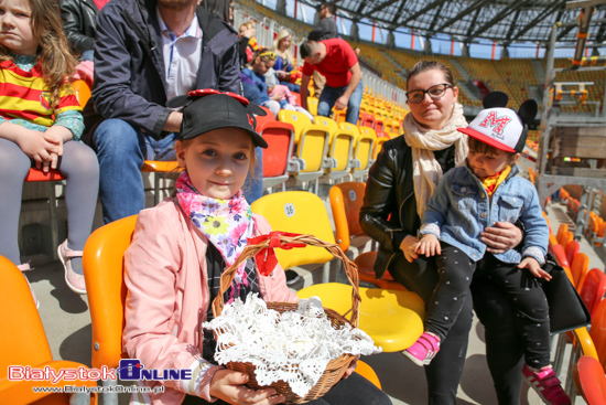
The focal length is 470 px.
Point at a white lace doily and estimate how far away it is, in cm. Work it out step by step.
Position in the image: (285, 340)
Endpoints: (204, 327), (380, 351)
Size in the image = √((380 - 204)² + (351 - 327)²) = 178 px
Real size ≈ 31.5 cm
Depth = focal length × real size / size in the image = 470 × 31.5 / 178 = 83.2 cm
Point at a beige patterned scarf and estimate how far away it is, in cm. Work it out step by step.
Position in the image: (425, 152)
Endpoints: (419, 216), (455, 104)
Size in the image = √((455 - 419)² + (216 - 104)²) = 118 px
Real size ≈ 37.0 cm
Depth = focal length × real size / size in the image = 470 × 37.0 / 118 = 147.4 cm
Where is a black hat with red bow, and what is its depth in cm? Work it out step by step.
Position in the image: (217, 114)
Endpoints: (166, 106), (263, 115)
Size in the image = √((263 - 166)² + (115 - 106)²) = 97 px
Real size ≈ 20.0 cm
Depth = focal length × real size / size in the image = 470 × 20.0 / 97 = 96.9 cm
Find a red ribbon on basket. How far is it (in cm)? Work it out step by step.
Position in the image: (270, 252)
Endpoints: (257, 264), (291, 233)
Size in the image = √((291 - 257)² + (264 - 233)²) = 46 px
Real size ≈ 9.2 cm
Depth = focal length × real size / size in the image = 470 × 9.2 / 46 = 94.0 cm
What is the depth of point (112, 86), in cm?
143.9
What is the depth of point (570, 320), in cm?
128.9
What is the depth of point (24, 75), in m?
1.381
